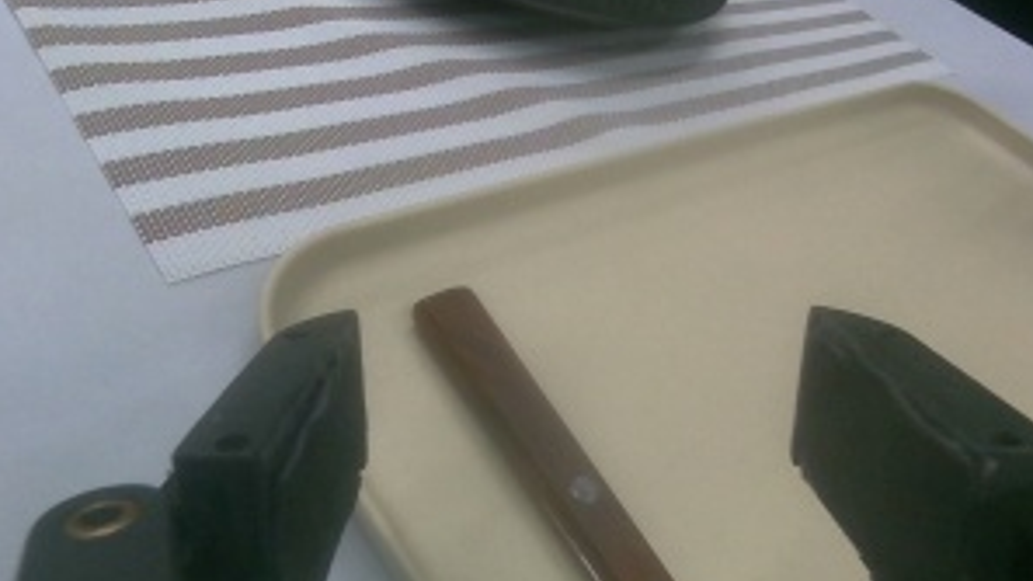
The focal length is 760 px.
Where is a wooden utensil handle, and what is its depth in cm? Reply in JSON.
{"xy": [561, 478], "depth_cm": 16.5}
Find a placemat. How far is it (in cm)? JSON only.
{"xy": [300, 92], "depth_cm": 25.1}
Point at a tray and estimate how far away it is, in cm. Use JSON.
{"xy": [874, 203], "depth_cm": 30.1}
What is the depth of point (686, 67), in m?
0.343
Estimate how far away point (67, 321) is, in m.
0.168
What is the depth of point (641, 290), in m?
0.225
